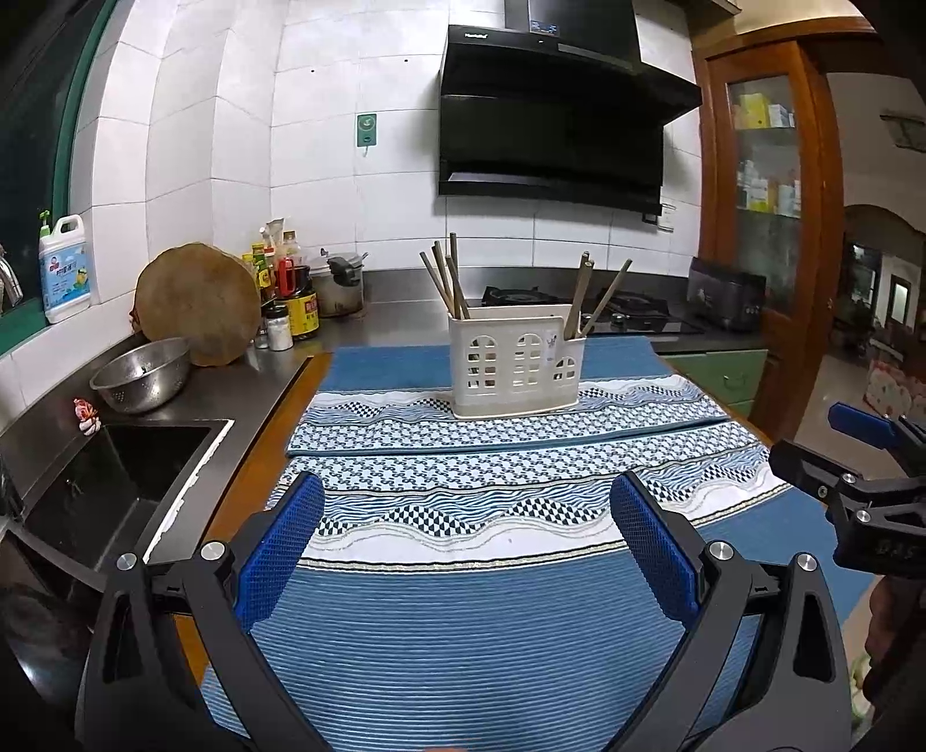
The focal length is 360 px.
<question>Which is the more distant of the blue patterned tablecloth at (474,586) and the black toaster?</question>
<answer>The black toaster</answer>
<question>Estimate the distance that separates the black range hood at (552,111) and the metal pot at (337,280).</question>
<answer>94.4 centimeters</answer>
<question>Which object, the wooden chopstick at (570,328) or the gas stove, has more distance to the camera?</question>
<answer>The gas stove</answer>
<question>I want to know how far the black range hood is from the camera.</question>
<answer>98.4 centimeters</answer>
